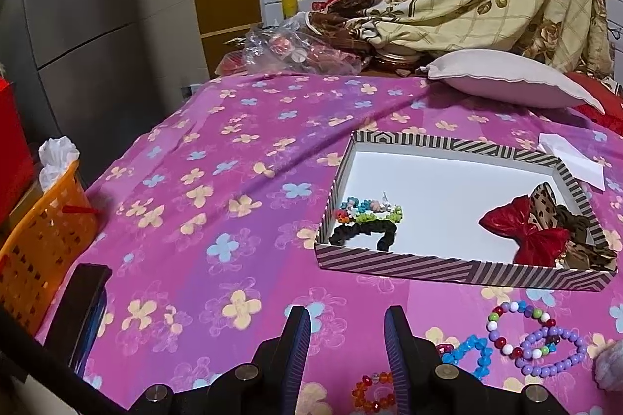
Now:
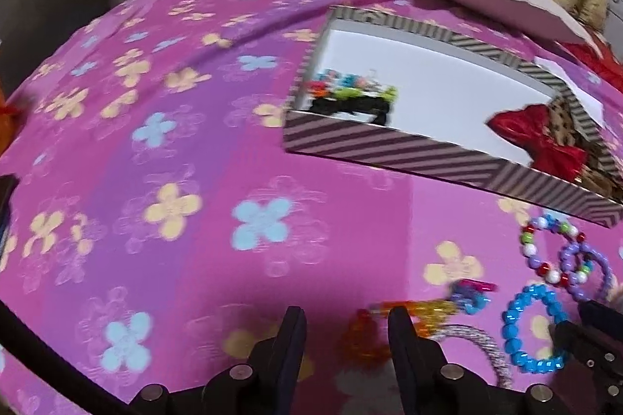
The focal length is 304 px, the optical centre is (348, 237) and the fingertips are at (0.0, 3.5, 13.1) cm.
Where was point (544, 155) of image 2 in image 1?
[528, 243]
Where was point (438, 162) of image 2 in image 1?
[428, 269]
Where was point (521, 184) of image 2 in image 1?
[498, 276]
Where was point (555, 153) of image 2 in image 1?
[537, 238]
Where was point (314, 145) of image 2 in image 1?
[339, 264]
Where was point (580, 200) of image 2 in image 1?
[557, 277]
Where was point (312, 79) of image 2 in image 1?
[337, 208]
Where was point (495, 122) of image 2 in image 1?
[485, 221]
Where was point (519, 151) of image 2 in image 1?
[506, 242]
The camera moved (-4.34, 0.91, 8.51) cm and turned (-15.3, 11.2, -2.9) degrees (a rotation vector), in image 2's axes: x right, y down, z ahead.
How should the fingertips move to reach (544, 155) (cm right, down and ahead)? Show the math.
Match in image 1: (528, 243)
Lens distortion: too large to triangulate
Depth ~ 23.0 cm
Right of the camera ~ 18.1 cm
Down from the camera ~ -7.5 cm
Offset = (right, down, depth) - fingertips = (18.1, -7.5, 23.0) - (0.0, 3.5, 13.1) = (18.1, -11.0, 9.9) cm
Between the fingers? no
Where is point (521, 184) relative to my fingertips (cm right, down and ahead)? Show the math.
Match in image 1: (498, 276)
Lens distortion: too large to triangulate
Depth ~ 20.2 cm
Right of the camera ~ 13.2 cm
Down from the camera ~ -4.0 cm
Offset = (right, down, depth) - fingertips = (13.2, -4.0, 20.2) - (0.0, 3.5, 13.1) = (13.2, -7.5, 7.1) cm
Between the fingers? no
